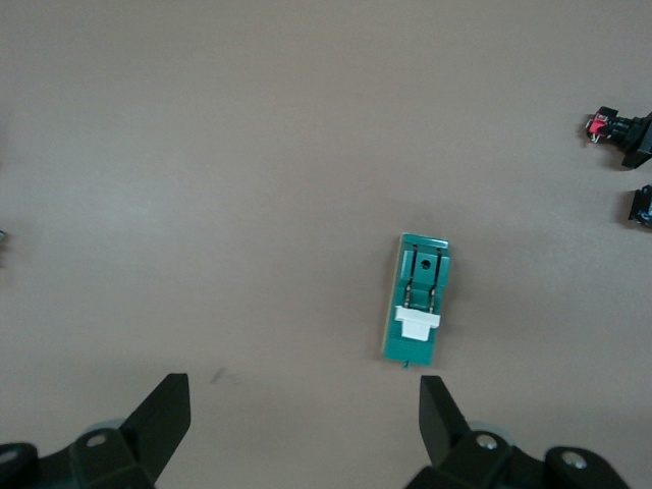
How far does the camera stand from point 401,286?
1.173 ft

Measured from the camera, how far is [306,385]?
1.273 feet

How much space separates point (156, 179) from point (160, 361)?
0.191 metres

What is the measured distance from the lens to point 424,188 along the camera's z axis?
1.324 feet

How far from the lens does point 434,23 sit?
424mm

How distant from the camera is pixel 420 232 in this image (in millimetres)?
399

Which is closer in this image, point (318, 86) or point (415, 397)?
point (415, 397)

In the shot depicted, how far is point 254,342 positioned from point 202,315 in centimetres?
6.1

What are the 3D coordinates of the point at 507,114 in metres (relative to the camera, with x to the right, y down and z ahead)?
(0.185, -0.139, 0.407)

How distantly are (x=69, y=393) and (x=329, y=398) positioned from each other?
0.268m

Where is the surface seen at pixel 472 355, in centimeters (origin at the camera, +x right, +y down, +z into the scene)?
(13.9, 10.3, 38.1)

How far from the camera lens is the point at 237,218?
16.25 inches

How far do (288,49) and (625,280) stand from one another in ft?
1.373

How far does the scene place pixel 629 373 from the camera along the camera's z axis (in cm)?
37.0

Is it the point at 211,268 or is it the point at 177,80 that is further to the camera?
the point at 177,80

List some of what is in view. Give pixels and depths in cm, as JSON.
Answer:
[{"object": "load switch", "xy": [417, 299], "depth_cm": 35.8}]

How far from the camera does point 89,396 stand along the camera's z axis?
0.401 m
